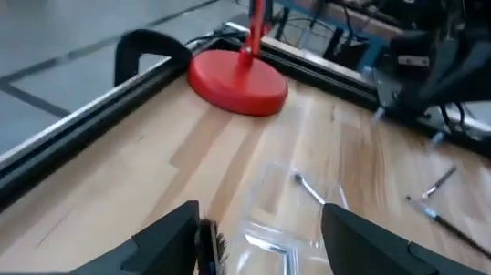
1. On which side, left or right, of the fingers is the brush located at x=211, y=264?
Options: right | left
left
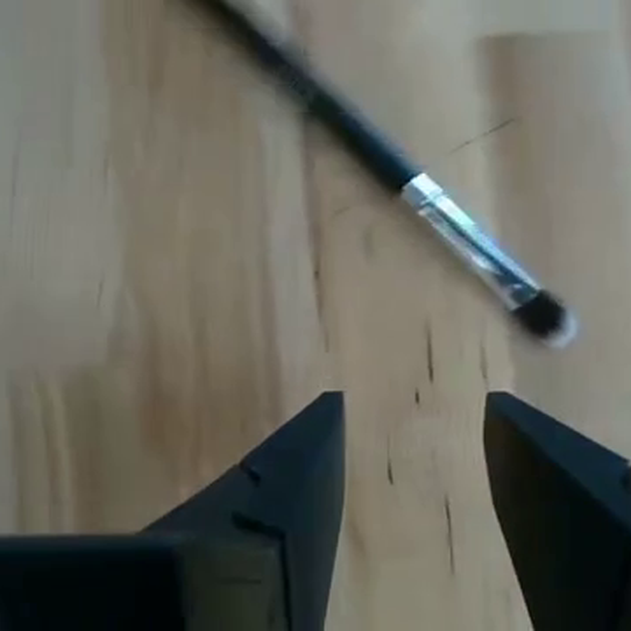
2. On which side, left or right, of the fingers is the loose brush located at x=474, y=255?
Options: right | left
right
